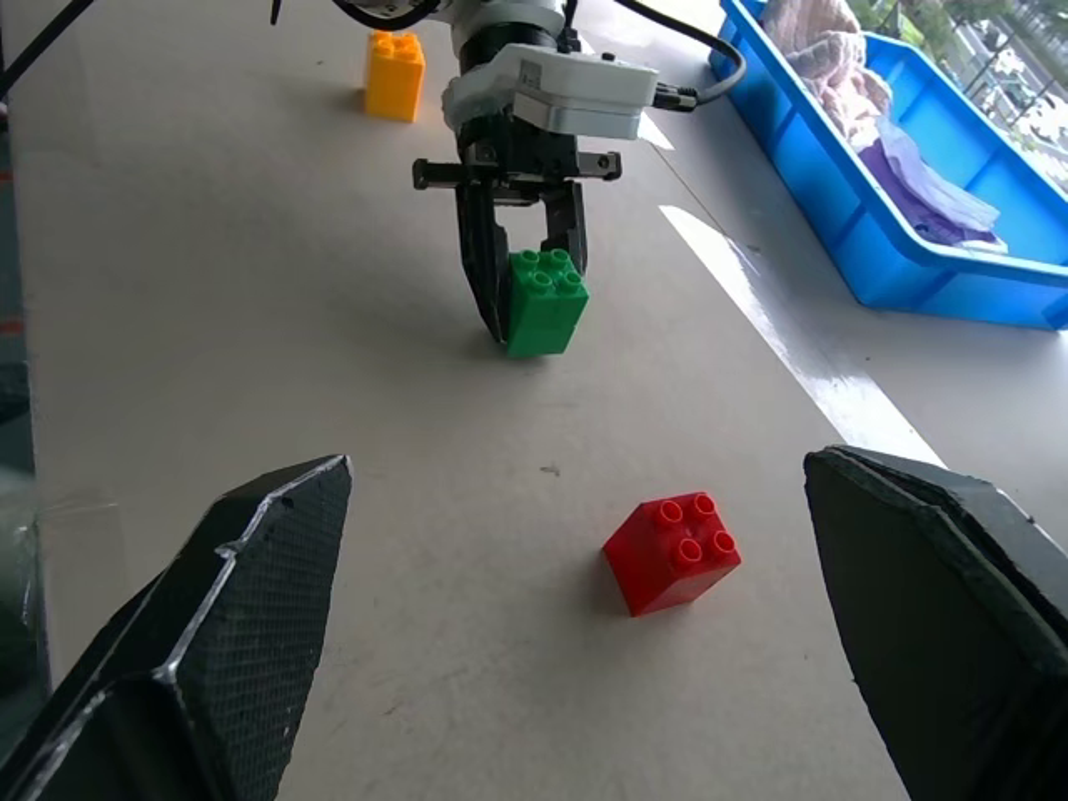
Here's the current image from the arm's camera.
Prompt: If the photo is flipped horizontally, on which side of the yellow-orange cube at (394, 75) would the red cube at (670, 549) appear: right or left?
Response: left

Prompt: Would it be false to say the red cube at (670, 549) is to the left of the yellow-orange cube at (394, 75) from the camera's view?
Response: yes

